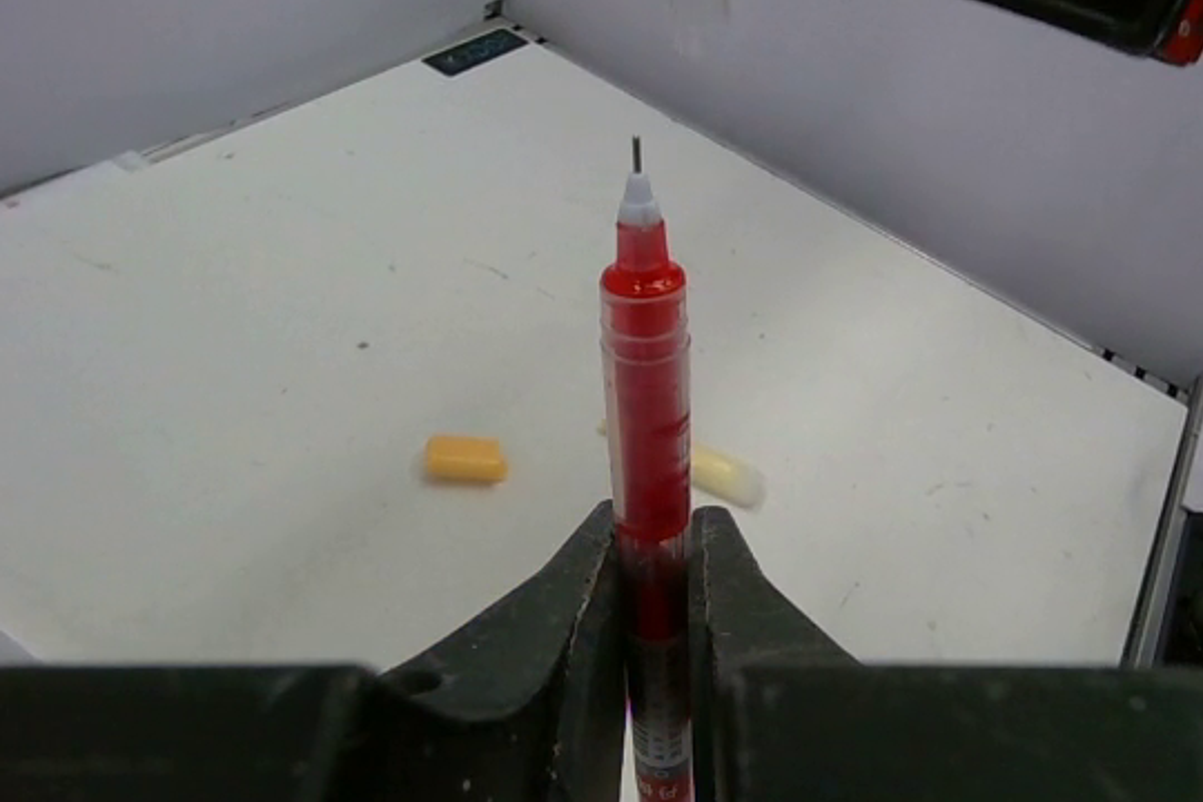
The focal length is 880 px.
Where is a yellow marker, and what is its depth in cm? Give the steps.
Location: (457, 457)
Opposite edges: (425, 456), (505, 461)
Apparent size = √((505 - 425)² + (461 - 456)²) = 80 px
True size ≈ 4.3 cm
Depth = focal length · true size / apparent size = 880 · 4.3 / 80 = 47.3 cm
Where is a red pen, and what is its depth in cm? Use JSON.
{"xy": [647, 286], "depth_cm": 9.1}
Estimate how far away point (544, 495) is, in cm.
49.2
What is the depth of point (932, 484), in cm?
57.0
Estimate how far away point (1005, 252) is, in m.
0.76
